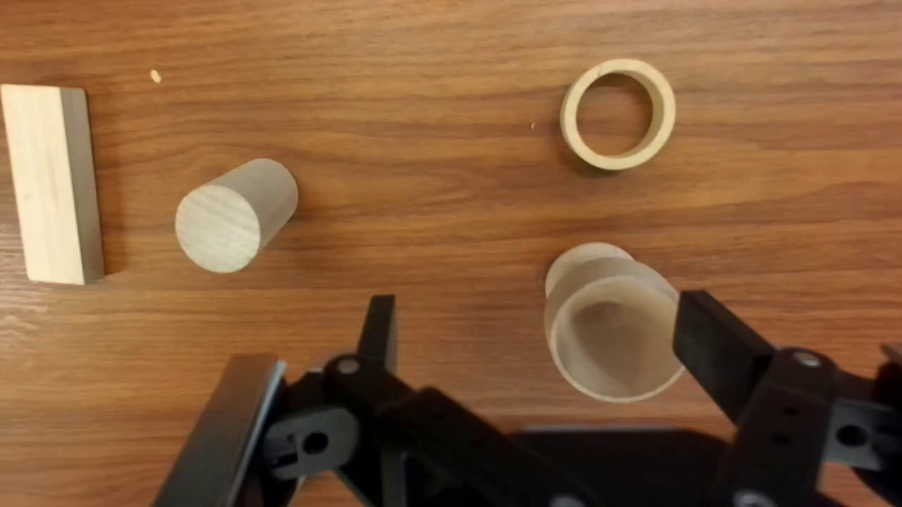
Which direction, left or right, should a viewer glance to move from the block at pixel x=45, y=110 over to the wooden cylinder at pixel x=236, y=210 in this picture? Right
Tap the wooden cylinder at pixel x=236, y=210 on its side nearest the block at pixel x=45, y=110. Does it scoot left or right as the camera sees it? Right
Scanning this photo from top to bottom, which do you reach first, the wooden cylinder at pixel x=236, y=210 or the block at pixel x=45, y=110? The block
